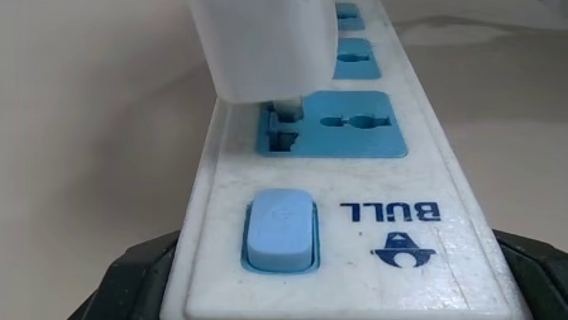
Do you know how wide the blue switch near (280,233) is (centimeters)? 1.1cm
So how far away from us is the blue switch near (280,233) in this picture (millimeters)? 83mm
